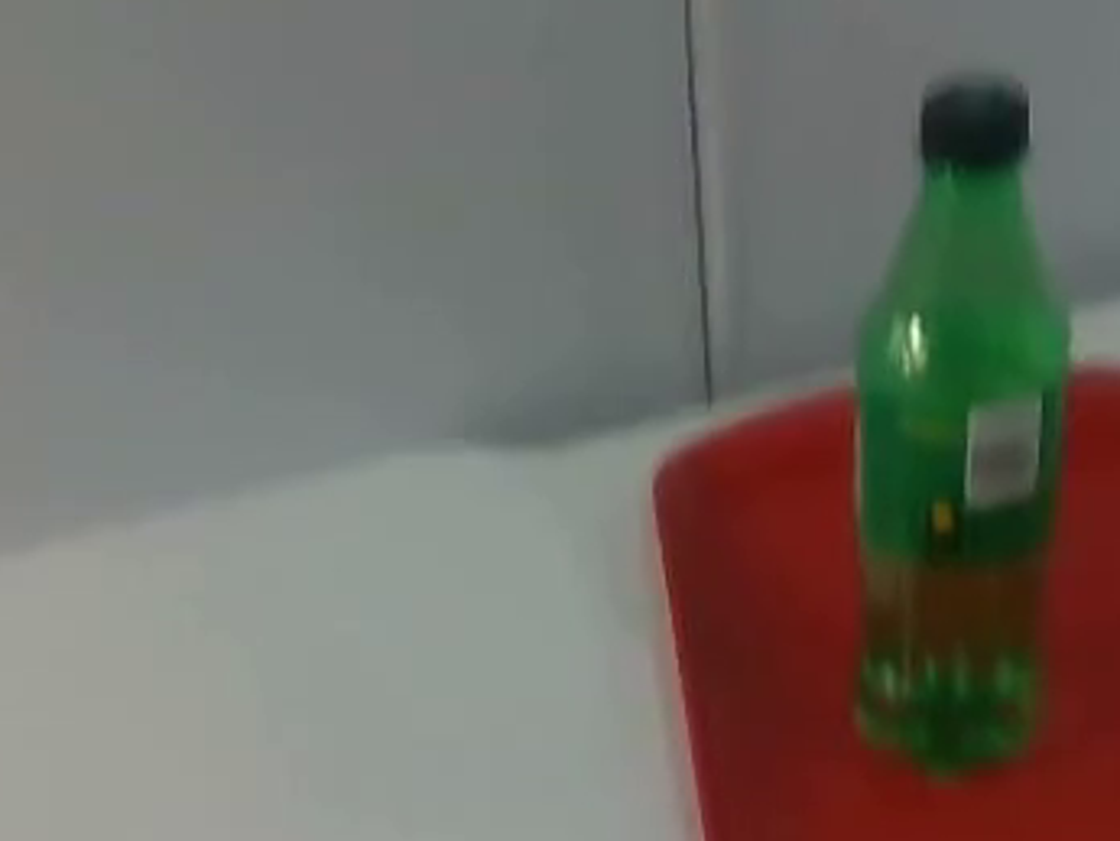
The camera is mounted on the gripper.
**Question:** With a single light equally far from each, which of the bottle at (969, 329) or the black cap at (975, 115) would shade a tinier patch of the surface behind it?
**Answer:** The black cap

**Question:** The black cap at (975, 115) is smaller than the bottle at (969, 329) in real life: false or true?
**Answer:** True

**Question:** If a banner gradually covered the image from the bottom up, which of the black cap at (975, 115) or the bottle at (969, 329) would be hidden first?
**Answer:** The bottle

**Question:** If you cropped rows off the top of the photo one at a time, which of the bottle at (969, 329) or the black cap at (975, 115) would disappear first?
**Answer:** The black cap

